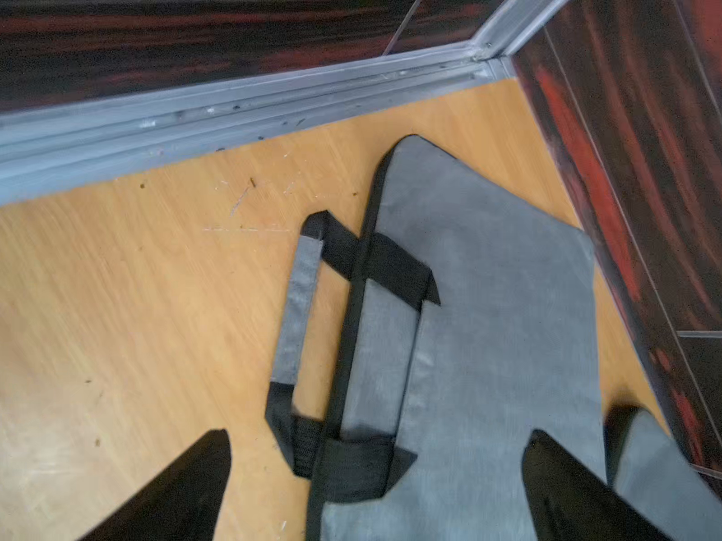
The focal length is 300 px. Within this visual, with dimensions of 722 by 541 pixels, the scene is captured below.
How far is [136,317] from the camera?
19.8cm

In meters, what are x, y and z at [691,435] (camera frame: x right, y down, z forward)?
(0.493, 0.231, 0.447)

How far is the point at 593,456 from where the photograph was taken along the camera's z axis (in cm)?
31.2

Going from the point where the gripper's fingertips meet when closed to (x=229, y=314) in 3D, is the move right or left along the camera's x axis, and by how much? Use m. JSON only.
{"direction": "left", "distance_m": 0.096}

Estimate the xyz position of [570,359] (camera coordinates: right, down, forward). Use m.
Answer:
(0.222, 0.089, 0.320)

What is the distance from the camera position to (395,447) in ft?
0.712

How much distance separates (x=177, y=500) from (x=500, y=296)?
281mm

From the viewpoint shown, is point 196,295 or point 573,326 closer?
point 196,295

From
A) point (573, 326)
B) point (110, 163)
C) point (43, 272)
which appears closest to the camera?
point (43, 272)

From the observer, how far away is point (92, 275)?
0.192 meters

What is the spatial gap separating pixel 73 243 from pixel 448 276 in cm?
27.0

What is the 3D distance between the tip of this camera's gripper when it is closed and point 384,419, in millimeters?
133

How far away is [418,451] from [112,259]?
24.4 cm

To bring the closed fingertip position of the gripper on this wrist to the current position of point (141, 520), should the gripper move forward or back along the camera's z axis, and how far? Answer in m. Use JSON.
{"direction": "back", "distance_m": 0.033}

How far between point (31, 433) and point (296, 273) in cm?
17.2

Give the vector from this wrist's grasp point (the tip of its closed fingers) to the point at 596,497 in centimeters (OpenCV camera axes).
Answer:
(5.1, -0.4, -2.9)

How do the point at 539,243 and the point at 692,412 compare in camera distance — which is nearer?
the point at 539,243

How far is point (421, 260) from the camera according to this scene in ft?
0.849

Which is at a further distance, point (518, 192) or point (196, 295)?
point (518, 192)

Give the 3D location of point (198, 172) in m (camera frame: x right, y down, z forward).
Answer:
(-0.123, -0.070, 0.230)

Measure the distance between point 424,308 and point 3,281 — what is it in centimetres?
27.0

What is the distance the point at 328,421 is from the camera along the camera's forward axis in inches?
8.53

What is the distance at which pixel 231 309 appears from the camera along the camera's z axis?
222 millimetres

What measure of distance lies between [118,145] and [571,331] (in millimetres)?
448

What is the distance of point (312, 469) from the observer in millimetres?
217

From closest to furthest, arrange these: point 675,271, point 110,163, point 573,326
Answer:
point 110,163 < point 573,326 < point 675,271

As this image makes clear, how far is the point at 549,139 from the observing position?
17.42 inches
